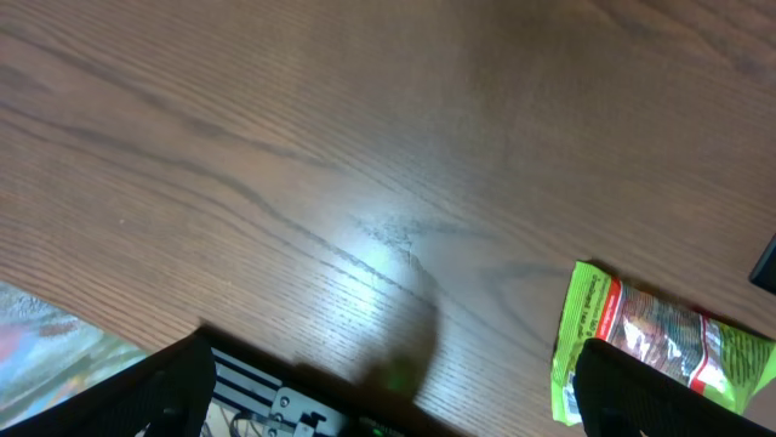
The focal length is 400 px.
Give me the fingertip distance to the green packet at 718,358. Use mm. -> Distance is 321 mm.
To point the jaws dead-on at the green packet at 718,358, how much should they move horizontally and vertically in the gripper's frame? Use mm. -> You'd move 245 mm to the right and 148 mm down.
